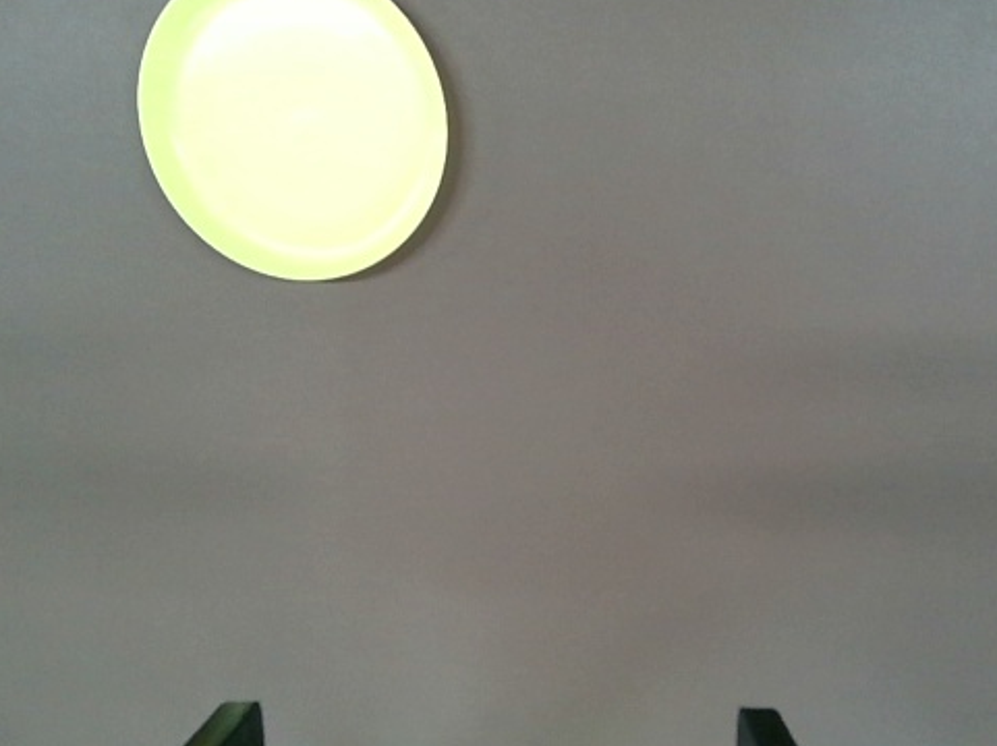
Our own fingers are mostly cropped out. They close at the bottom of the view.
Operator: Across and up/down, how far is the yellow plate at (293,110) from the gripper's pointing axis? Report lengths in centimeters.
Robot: The gripper should go 15 cm to the left and 22 cm up.
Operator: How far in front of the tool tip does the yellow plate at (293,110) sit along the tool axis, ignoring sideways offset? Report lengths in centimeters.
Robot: Estimated 36 cm.
